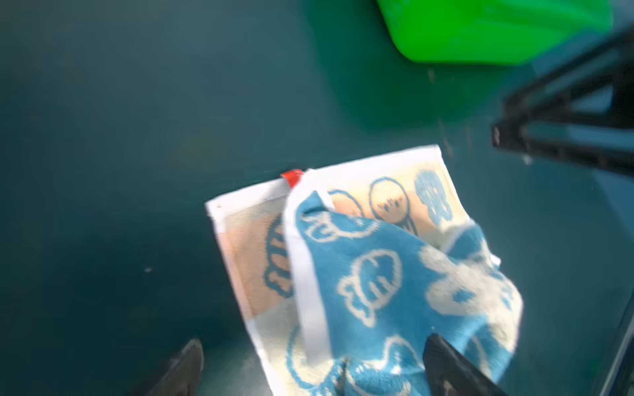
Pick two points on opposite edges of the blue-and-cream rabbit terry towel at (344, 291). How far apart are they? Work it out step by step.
True size ≈ 16.6 cm
Opposite edges: (244, 318), (490, 252)
Size in the image = √((490 − 244)² + (318 − 252)²) = 255 px
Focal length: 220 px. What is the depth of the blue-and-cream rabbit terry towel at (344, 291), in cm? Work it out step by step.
Depth = focal length × true size / size in the image = 220 × 16.6 / 255 = 14.3 cm
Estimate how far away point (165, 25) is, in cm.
18.0
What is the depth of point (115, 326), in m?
0.13
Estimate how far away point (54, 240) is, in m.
0.13
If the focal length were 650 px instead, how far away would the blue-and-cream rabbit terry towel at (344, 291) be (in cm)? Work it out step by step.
Depth = focal length × true size / size in the image = 650 × 16.6 / 255 = 42.3 cm
